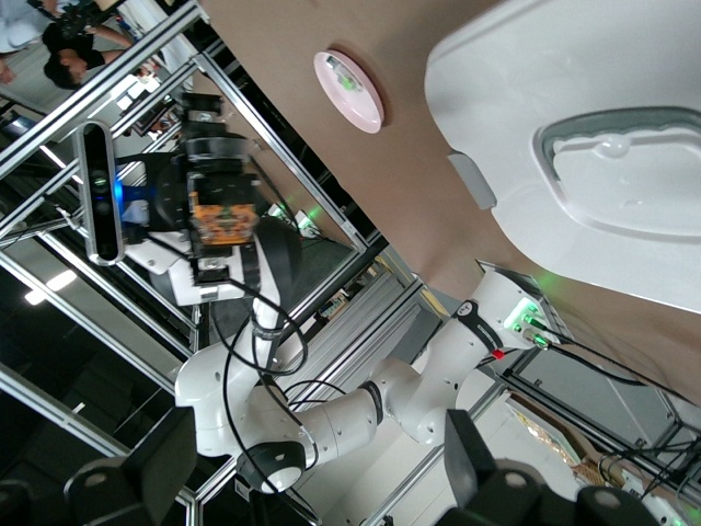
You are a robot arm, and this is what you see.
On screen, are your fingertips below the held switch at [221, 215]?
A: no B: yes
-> B
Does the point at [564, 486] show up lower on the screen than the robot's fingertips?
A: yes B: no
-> A
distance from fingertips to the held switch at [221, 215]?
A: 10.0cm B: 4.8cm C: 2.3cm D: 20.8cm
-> D
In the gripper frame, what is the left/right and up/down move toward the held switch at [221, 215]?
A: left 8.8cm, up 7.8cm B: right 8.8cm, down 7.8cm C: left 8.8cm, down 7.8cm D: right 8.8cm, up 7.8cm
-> A
